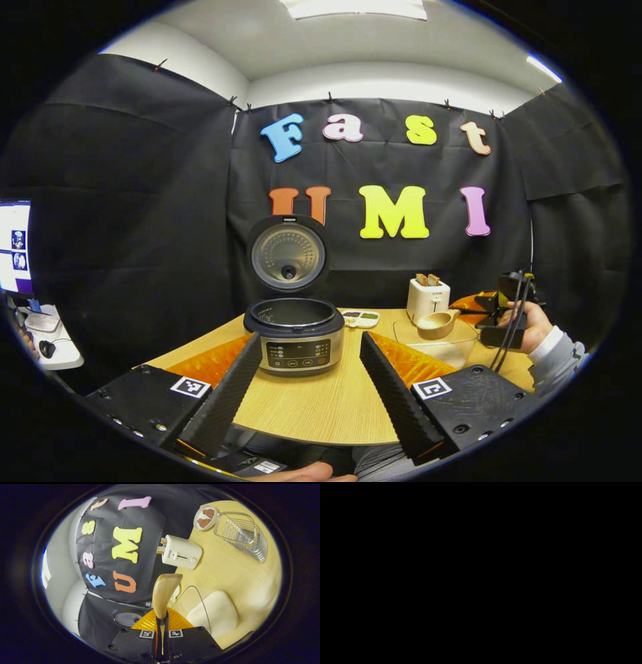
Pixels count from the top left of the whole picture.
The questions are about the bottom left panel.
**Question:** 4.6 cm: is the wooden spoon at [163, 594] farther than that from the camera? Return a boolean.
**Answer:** true

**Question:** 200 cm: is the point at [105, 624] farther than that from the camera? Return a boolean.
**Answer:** false

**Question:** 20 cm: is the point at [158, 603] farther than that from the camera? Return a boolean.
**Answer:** false

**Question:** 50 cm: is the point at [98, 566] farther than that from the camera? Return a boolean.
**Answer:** true

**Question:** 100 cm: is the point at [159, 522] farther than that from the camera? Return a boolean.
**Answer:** false

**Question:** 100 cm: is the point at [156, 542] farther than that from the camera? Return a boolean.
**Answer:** false

